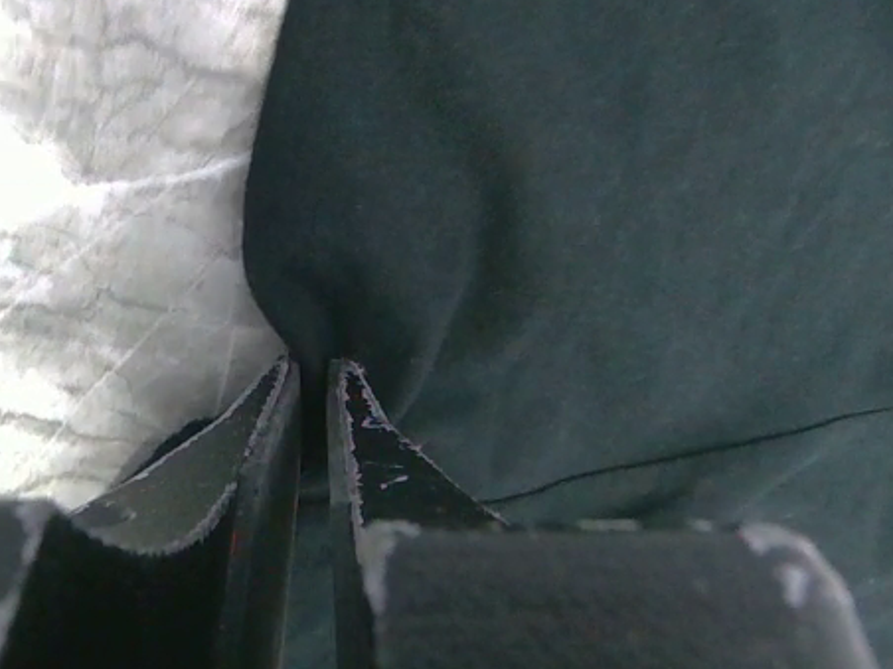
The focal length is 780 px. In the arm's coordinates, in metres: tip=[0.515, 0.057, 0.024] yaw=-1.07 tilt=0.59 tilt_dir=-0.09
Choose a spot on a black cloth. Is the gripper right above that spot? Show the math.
Black cloth: at (617, 160)
Spot straight below the gripper: (308, 366)
Gap right in the image: about 0.066 m
Gap up in the image: about 0.037 m
Image right, in the arm's axes = (cos(yaw), sin(yaw)) = (cos(-1.07), sin(-1.07)) = (0.480, -0.877)
Image up, in the arm's axes = (-sin(yaw), cos(yaw)) = (0.877, 0.480)
Move = gap right * image right + gap up * image up = 0.066 * (0.480, -0.877) + 0.037 * (0.877, 0.480) = (0.064, -0.040) m
Goal = tip + move = (0.515, 0.057) + (0.064, -0.040) = (0.579, 0.017) m
Length of the move = sqrt(0.064^2 + (-0.040)^2) = 0.075 m
Lined up (within 0.02 m)? 0.075 >= 0.02, so no
